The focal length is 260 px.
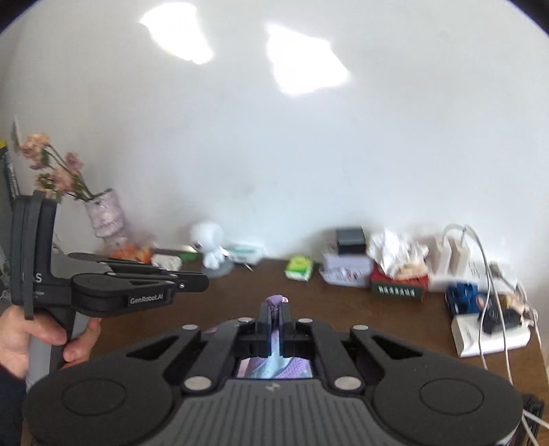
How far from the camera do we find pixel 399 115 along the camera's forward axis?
378mm

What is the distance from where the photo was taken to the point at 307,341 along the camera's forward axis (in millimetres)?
93

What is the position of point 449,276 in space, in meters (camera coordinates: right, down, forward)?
(0.346, 0.055, 0.422)

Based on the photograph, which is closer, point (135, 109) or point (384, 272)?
point (384, 272)

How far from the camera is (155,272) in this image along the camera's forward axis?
0.229 metres

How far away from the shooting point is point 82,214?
1.123 meters

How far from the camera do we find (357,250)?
19.46 inches

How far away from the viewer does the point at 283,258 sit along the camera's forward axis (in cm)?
65.3

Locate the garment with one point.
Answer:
(275, 369)

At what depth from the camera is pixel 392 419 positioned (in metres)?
0.041

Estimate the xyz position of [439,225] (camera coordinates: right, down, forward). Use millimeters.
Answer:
(338, -47, 447)

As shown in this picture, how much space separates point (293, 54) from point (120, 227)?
812mm

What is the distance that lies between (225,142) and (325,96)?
0.257 metres

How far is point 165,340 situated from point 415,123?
488 mm

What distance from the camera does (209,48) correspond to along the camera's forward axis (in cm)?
43.8

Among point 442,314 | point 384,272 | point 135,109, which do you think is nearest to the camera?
point 442,314

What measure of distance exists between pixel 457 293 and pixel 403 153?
280mm

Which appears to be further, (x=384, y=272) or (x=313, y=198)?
(x=313, y=198)
